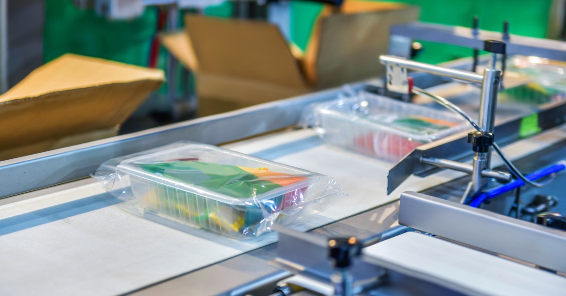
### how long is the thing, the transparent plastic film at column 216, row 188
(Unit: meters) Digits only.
0.3

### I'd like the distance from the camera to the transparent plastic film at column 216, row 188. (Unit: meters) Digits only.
0.9

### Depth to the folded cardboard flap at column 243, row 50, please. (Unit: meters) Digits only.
1.8

